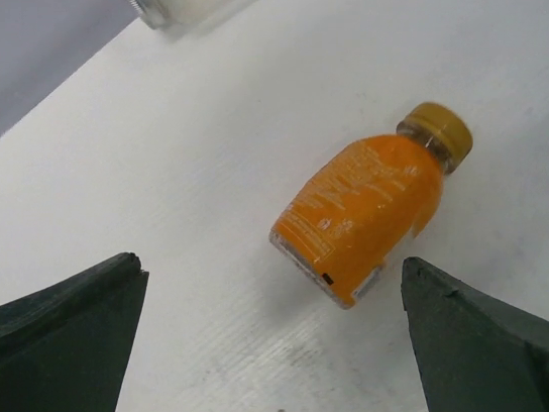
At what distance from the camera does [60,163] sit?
32.0 centimetres

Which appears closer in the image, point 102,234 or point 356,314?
point 356,314

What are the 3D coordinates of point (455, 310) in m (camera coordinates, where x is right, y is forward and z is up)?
(0.042, 0.099, -0.024)

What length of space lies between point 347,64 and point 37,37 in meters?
0.211

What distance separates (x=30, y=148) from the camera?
327 millimetres

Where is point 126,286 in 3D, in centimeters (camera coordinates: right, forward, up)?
(-4.5, 13.3, -2.4)

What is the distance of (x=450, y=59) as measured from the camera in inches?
10.71

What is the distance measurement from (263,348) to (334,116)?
0.506 ft

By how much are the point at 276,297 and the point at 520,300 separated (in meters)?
0.143

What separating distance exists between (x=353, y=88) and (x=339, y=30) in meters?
0.042

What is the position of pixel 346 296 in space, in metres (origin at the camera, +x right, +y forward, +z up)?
(0.036, 0.216, -0.045)

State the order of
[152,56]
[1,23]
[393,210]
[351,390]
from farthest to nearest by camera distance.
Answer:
1. [152,56]
2. [1,23]
3. [351,390]
4. [393,210]

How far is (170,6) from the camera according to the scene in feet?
0.953

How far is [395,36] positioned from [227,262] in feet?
0.596

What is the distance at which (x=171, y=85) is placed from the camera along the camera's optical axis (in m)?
0.310

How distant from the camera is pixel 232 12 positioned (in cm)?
30.8

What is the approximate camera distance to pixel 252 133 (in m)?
0.292

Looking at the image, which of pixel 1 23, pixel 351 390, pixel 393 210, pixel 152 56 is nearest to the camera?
pixel 393 210

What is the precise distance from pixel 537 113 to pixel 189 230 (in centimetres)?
22.9

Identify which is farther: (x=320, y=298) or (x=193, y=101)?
(x=193, y=101)

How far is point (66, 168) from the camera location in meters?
0.318

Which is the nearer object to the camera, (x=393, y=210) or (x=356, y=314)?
(x=393, y=210)

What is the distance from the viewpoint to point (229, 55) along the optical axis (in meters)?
0.304
